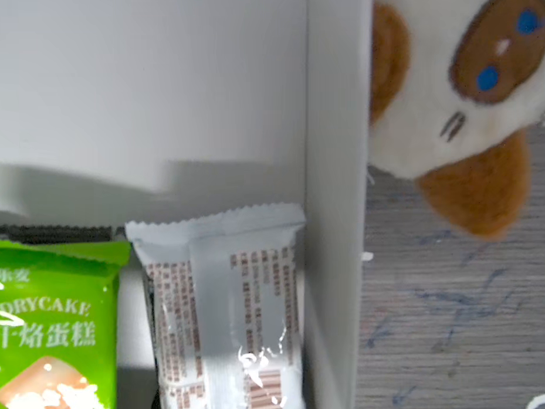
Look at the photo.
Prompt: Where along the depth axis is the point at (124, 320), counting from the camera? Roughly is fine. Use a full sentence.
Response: Relative to the camera, the point at (124, 320) sits at a depth of 0.14 m.

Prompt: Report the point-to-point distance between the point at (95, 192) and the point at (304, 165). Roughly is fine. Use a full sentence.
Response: From the point at (95, 192) to the point at (304, 165) it is 0.07 m.

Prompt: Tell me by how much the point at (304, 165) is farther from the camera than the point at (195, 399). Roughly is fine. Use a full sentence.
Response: The difference in camera distance, the point at (304, 165) minus the point at (195, 399), is 0.02 m.

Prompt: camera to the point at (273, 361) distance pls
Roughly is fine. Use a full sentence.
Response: The camera's distance to the point at (273, 361) comes out to 0.12 m.

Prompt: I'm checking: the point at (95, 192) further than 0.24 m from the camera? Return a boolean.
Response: False

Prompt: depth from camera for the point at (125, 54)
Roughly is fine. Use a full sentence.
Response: Looking through the camera, the point at (125, 54) is about 0.13 m away.

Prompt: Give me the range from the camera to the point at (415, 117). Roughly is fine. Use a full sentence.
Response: The z-distance from the camera to the point at (415, 117) is 0.11 m.

